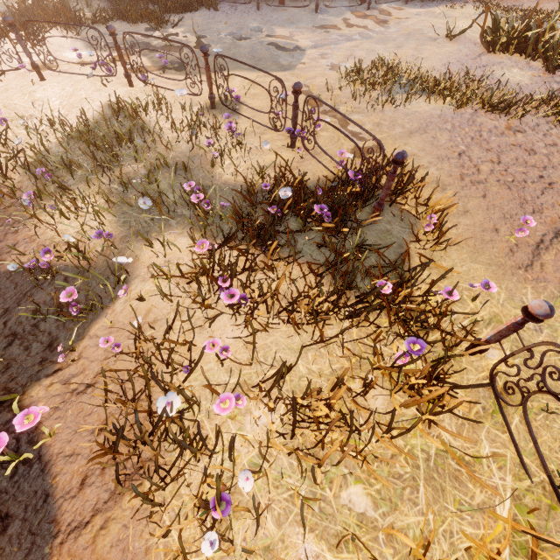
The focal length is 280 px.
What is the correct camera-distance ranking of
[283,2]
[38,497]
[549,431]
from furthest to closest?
1. [283,2]
2. [549,431]
3. [38,497]

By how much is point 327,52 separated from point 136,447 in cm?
937

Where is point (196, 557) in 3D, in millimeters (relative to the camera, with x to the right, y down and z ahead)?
(-505, 1679, 1692)

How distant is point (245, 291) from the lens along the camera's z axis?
2.79m

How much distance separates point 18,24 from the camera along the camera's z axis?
296 inches

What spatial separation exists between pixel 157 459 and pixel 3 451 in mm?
1292

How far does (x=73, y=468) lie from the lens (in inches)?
83.4

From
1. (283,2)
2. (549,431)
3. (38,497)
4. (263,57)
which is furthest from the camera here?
(283,2)

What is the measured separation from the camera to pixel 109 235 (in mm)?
3639

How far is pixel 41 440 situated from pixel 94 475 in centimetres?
59

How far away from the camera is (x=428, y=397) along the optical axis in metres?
2.09

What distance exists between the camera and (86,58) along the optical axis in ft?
22.3

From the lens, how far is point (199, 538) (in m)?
1.73

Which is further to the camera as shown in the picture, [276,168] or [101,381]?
[276,168]

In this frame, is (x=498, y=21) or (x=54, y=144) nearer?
(x=54, y=144)

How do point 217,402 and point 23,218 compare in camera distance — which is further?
point 23,218

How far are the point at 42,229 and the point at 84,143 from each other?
1909 millimetres

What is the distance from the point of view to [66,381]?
104 inches

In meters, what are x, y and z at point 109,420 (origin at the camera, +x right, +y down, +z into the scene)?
(-1.44, 1.19, 2.37)

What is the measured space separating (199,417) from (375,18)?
12886mm

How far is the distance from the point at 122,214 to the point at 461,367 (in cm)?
467

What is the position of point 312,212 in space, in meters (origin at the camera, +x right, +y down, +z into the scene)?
(0.44, -0.91, 3.74)

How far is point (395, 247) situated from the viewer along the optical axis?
3562 millimetres
